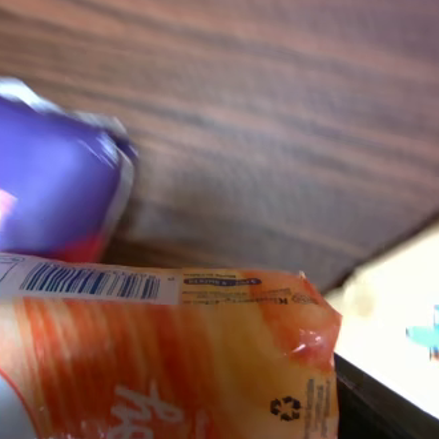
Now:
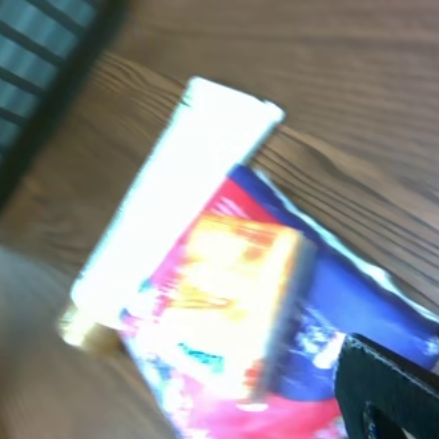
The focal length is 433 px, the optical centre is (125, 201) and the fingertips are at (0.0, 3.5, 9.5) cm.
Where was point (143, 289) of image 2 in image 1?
out of view
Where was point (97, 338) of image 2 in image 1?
out of view
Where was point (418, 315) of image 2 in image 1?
[88, 127]
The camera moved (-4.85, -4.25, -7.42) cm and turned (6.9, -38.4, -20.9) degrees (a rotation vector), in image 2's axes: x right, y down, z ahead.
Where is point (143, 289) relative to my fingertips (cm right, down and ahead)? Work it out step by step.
In image 1: out of view, so can't triangulate
Depth ≈ 25.9 cm
Right of the camera = (x − centre x) × depth ÷ focal length = (143 − 125) × 25.9 ÷ 433 = 1.1 cm
Down from the camera = (y − centre y) × depth ÷ focal length = (289 − 201) × 25.9 ÷ 433 = 5.3 cm
From the fingertips = (right, down, depth) − fingertips = (1.1, 5.3, 25.9) − (0.0, 3.5, 9.5) = (1.1, 1.8, 16.4) cm
Between the fingers? no
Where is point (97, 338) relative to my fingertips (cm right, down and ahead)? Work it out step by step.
In image 1: out of view, so can't triangulate
Depth ≈ 29.5 cm
Right of the camera = (x − centre x) × depth ÷ focal length = (97 − 125) × 29.5 ÷ 433 = -1.9 cm
Down from the camera = (y − centre y) × depth ÷ focal length = (338 − 201) × 29.5 ÷ 433 = 9.3 cm
From the fingertips = (right, down, depth) − fingertips = (-1.9, 9.3, 29.5) − (0.0, 3.5, 9.5) = (-1.9, 5.8, 20.0) cm
Between the fingers? no
